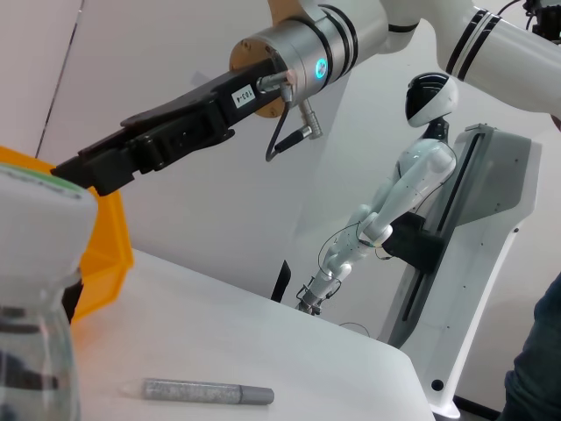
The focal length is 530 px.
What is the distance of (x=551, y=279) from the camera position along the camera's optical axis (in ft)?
8.657

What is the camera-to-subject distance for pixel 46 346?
0.118m

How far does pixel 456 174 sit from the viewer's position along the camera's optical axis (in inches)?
77.61

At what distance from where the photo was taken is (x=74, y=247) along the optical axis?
0.115 metres

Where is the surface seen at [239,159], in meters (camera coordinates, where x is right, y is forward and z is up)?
(-0.052, 0.783, 0.079)

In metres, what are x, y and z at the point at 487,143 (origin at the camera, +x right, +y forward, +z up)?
(0.753, 1.903, 0.246)

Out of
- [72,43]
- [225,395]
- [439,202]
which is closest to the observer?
[225,395]

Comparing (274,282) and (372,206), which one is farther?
(372,206)

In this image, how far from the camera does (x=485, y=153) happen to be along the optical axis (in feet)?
6.250

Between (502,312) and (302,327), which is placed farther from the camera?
(502,312)

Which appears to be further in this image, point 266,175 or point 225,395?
point 266,175

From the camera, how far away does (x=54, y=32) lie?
73.5 cm

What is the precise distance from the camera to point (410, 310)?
2022 millimetres

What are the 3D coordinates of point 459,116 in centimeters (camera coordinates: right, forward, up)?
(87.9, 255.9, 46.0)

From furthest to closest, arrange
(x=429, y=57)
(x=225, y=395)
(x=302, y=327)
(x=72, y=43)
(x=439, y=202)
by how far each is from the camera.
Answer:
(x=429, y=57), (x=439, y=202), (x=72, y=43), (x=302, y=327), (x=225, y=395)

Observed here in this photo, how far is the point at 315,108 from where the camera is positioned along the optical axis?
774 millimetres

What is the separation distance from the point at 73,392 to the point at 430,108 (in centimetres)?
204.3

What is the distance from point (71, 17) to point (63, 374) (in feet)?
2.465

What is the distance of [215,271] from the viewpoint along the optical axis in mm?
803

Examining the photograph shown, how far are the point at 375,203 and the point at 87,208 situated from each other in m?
1.970

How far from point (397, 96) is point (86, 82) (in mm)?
2005

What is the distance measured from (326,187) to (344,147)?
0.214m

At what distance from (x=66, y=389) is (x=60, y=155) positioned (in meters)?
0.740
